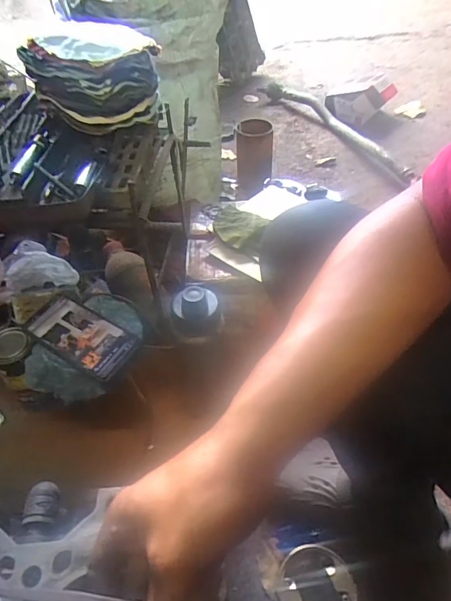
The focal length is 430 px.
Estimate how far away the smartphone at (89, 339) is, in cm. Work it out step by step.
Opposite edges: (38, 312), (126, 364)
Actual size across the line of sight ≈ 14.1 cm
Size in the image = √((126 - 38)² + (364 - 312)²) = 102 px
Distance from the camera = focal length × actual size / size in the image = 430 × 14.1 / 102 = 59.4 cm
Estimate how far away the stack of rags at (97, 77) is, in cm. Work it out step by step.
Opposite edges: (17, 50), (161, 50)
Actual size across the line of sight ≈ 21.9 cm
Size in the image = 161 - 17 = 144 px
Distance from the camera = focal length × actual size / size in the image = 430 × 21.9 / 144 = 65.4 cm
